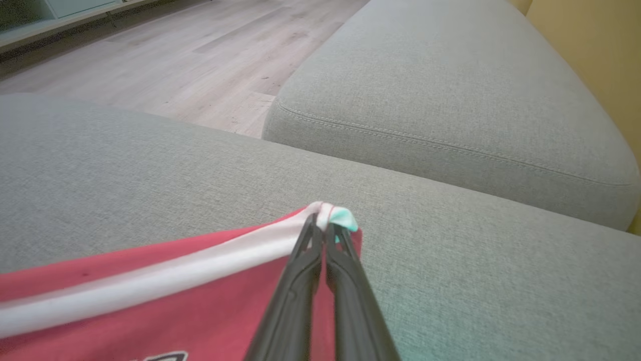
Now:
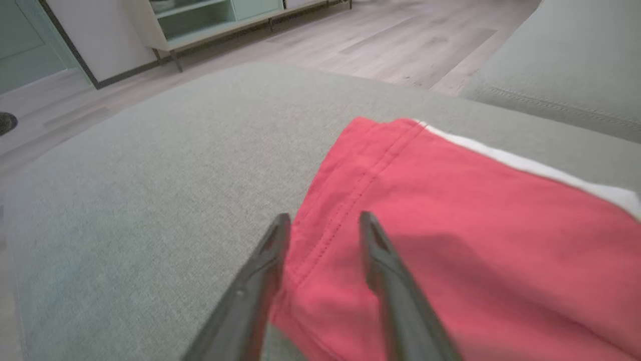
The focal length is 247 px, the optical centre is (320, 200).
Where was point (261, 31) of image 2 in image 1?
[100, 27]
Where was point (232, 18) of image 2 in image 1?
[50, 15]
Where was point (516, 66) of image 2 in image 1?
[307, 81]
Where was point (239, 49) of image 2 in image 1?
[69, 53]
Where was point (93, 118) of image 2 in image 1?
out of view
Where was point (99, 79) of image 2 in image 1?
out of view
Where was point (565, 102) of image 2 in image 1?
[346, 120]
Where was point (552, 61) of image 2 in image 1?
[341, 73]
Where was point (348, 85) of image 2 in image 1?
[66, 137]
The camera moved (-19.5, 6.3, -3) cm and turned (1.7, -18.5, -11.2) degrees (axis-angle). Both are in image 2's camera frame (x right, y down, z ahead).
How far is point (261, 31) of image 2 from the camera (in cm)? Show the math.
Match in image 1: (100, 27)
Lens distortion: too large to triangulate
Depth by eye ≈ 219.9 cm
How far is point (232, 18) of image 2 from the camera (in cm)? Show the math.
Match in image 1: (50, 15)
Lens distortion: too large to triangulate
Depth by eye ≈ 175.3 cm
